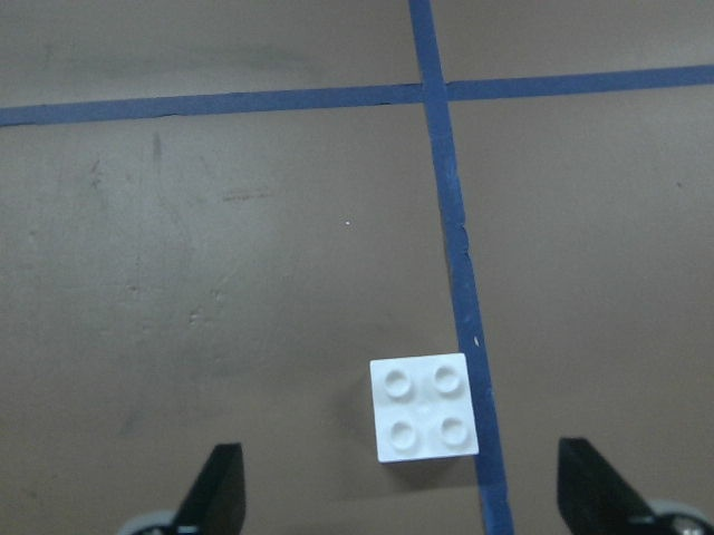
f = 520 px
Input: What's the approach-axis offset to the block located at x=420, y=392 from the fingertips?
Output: 9 mm
